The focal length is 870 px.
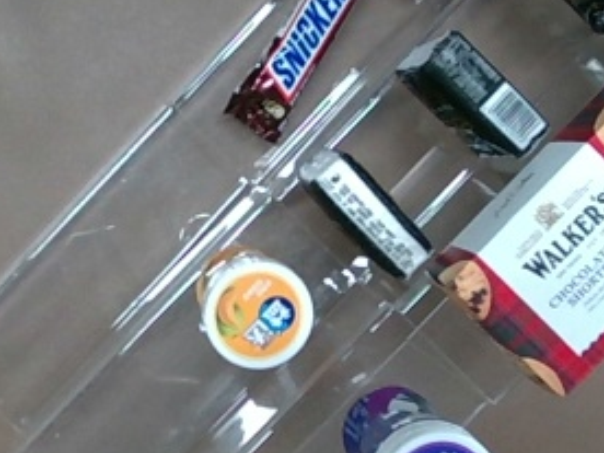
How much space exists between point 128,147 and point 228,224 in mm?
84

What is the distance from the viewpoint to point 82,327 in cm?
57.0

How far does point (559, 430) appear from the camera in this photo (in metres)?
0.627

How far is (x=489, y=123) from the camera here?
0.457 metres

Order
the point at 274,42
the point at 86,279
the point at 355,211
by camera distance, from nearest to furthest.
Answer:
the point at 355,211, the point at 274,42, the point at 86,279

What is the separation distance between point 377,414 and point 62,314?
23.8cm

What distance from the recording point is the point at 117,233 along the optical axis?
22.33 inches

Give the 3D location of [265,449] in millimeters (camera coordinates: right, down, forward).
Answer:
(-24, 151, 586)

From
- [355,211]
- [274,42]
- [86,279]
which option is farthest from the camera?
[86,279]

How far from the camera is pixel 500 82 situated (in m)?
0.457

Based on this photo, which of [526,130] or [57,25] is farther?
[57,25]

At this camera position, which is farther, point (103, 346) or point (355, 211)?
point (103, 346)

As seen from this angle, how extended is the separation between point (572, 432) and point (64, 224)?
1.230 ft

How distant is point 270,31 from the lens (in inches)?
22.55

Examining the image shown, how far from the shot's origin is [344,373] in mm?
586

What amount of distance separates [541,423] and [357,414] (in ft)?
0.708

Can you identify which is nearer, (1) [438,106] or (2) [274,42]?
(1) [438,106]

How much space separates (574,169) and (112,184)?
28.4 cm

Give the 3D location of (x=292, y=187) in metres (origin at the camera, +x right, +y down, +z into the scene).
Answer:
(-0.007, -0.025, 0.569)

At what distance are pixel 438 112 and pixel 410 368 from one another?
183 millimetres

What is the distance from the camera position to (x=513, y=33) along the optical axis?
0.601m

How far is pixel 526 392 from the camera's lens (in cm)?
62.0

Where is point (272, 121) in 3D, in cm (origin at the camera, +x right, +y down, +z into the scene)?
(-1.8, -6.4, 53.4)
